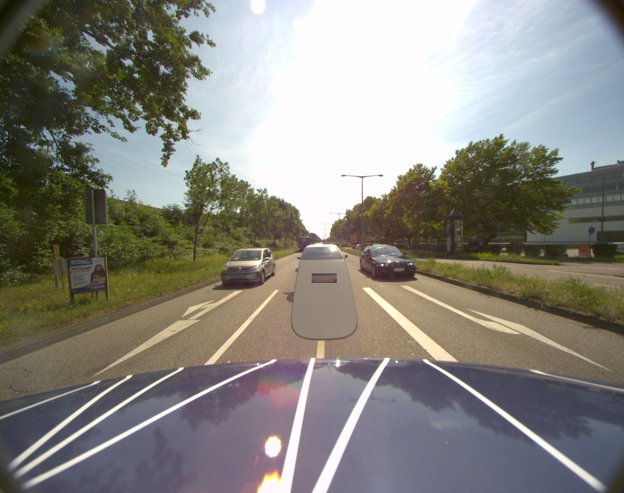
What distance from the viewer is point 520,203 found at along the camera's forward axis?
83.7ft

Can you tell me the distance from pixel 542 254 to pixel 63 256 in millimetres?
39845

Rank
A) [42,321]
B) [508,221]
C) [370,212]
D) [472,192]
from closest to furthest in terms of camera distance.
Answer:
[42,321]
[508,221]
[472,192]
[370,212]

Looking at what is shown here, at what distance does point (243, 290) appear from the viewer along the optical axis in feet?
27.7

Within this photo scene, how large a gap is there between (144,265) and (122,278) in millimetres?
5338

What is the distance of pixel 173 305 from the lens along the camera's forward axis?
656cm

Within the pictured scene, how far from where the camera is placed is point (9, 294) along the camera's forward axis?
7021 millimetres

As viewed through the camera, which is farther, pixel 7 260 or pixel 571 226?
pixel 571 226

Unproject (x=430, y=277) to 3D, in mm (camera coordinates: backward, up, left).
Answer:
(-8974, -1189, -4810)

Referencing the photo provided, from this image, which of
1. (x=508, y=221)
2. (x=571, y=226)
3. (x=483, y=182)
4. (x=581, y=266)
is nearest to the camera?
(x=581, y=266)

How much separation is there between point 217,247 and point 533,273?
978 inches

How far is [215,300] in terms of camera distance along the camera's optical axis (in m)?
6.94

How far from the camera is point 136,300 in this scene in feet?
20.5

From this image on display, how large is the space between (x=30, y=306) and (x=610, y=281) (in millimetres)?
19457

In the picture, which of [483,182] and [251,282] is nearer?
[251,282]

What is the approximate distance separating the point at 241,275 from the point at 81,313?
13.9 feet

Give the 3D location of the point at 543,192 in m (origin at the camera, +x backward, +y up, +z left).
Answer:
(-26.53, 6.76, -27.94)

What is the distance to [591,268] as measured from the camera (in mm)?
14273

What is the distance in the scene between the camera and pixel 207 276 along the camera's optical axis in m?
9.86

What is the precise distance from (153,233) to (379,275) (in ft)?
61.0

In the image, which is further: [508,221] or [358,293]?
[508,221]

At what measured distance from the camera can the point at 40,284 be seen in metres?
8.47

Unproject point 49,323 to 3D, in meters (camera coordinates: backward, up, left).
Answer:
(-4.54, -1.54, 5.47)
